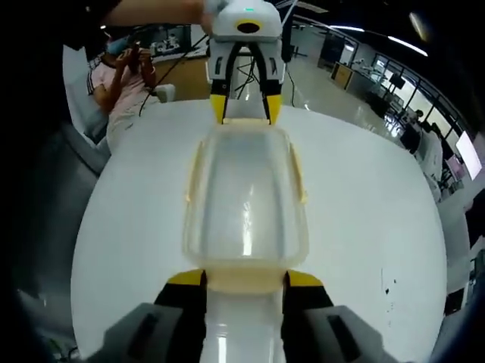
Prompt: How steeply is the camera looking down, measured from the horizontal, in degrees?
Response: 54°

